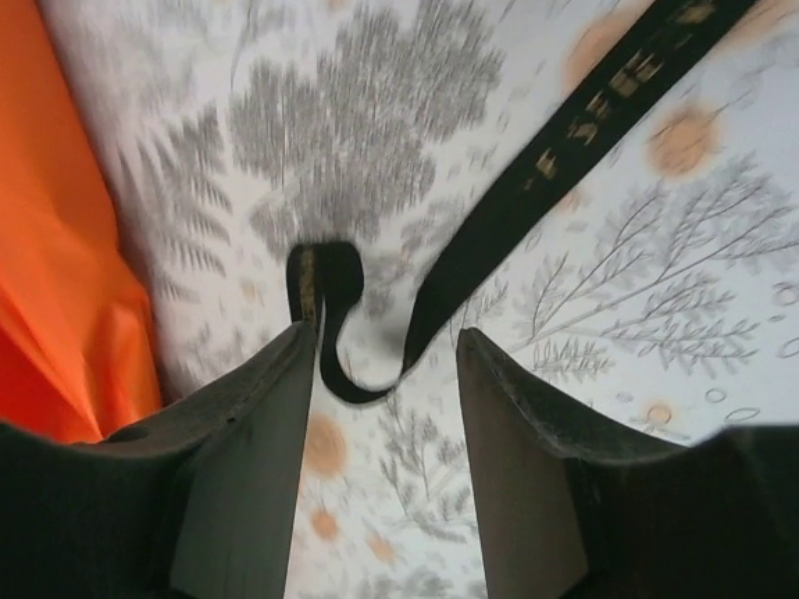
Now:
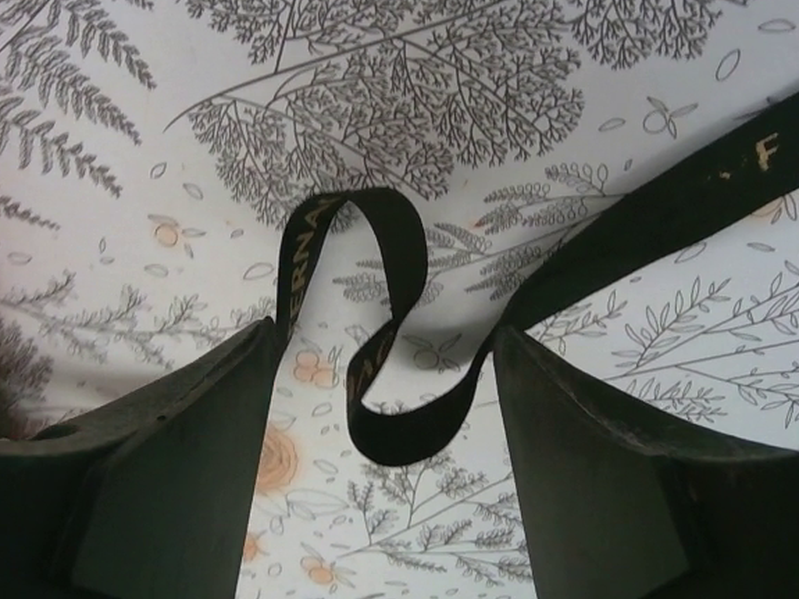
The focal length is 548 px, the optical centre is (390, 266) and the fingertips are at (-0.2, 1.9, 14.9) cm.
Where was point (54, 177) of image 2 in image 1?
[197, 271]
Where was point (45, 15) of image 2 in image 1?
[185, 183]
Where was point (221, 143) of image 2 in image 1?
[266, 235]
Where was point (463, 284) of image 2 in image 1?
[405, 293]
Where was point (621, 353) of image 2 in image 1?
[519, 326]
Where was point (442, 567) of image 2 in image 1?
[463, 538]
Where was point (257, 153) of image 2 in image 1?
[283, 236]
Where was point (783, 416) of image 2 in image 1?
[657, 360]
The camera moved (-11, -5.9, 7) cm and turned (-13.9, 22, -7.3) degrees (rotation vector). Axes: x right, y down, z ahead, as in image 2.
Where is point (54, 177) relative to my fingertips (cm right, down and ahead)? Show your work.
Match in image 1: (197, 271)
Lens distortion: small
Corrected for the turn = (197, 271) rotated by (13.9, -22, 7.3) degrees = (-97, 68)
Parallax in x = -97 - 54 = -151 px
Pixels from centre = -97 - 390 = -487 px
Depth = (focal length · move right - pixels from centre · move ahead) / parallax = (548 · (-11) - (-487) · 7) / (-151) = (-6028 - (-3409)) / (-151) = -2619 / (-151) = 17.3 cm
Right of the camera = (x - centre x) · depth / focal length = (54 - 390) · 17.3 / 548 = -10.6 cm
Down from the camera = (y - centre y) · depth / focal length = (177 - 266) · 17.3 / 548 = -2.8 cm
Offset = (right, down, depth) - fingertips = (-10.6, -2.8, 17.3) - (-0.2, 1.9, 14.9) = (-10.4, -4.7, 2.4) cm
Would closing now pinch that exact spot? no
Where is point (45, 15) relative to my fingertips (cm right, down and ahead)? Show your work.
Match in image 1: (185, 183)
Lens distortion: small
Corrected for the turn = (185, 183) rotated by (13.9, -22, 7.3) degrees = (-120, -62)
Parallax in x = -120 - 45 = -165 px
Pixels from centre = -120 - 390 = -510 px
Depth = (focal length · move right - pixels from centre · move ahead) / parallax = (548 · (-11) - (-510) · 7) / (-165) = (-6028 - (-3570)) / (-165) = -2458 / (-165) = 14.9 cm
Right of the camera = (x - centre x) · depth / focal length = (45 - 390) · 14.9 / 548 = -9.4 cm
Down from the camera = (y - centre y) · depth / focal length = (15 - 266) · 14.9 / 548 = -6.8 cm
Offset = (right, down, depth) - fingertips = (-9.4, -6.8, 14.9) - (-0.2, 1.9, 14.9) = (-9.2, -8.7, 0.0) cm
Would closing now pinch that exact spot? no
